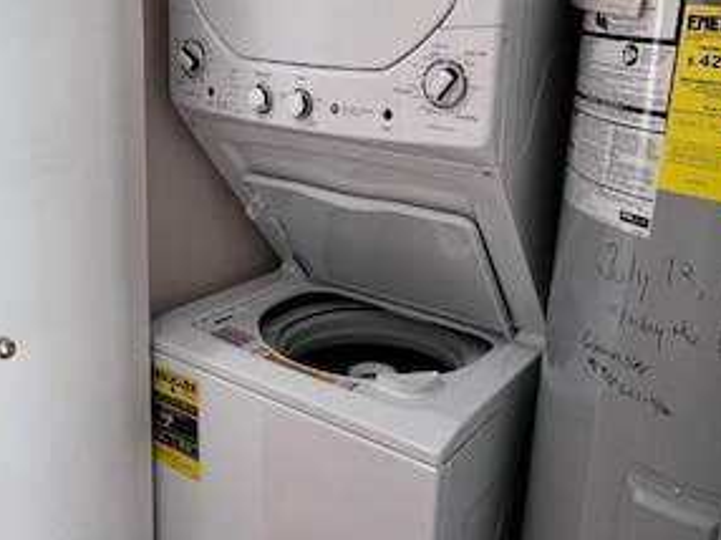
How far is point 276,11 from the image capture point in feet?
3.81

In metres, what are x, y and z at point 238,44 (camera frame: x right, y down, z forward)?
(-0.21, -0.38, 1.23)

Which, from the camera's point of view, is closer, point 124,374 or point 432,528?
point 432,528

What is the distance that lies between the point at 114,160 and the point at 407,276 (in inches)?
23.0

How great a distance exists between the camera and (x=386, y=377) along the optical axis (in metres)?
1.25

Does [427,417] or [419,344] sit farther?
[419,344]

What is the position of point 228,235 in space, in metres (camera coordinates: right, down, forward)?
(-0.29, -0.08, 1.64)

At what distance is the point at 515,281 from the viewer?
1.29m

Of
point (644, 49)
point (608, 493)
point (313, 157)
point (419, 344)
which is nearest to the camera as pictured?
point (644, 49)

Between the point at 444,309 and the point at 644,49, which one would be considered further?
the point at 444,309

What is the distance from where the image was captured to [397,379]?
123cm

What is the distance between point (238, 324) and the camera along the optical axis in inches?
57.5

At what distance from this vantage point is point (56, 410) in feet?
4.10

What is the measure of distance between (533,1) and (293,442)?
76 centimetres

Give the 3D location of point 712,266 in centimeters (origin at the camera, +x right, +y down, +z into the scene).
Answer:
(40, -1, 85)

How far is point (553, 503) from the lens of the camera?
1.14 m

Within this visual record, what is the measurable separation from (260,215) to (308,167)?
28cm

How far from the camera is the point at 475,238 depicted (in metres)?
1.24

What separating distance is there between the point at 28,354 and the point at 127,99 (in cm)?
43

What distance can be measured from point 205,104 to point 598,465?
0.85 metres

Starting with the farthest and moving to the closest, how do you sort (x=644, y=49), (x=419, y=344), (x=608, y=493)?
(x=419, y=344) > (x=608, y=493) > (x=644, y=49)

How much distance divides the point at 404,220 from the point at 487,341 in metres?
0.31

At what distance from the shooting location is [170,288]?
1.53 metres
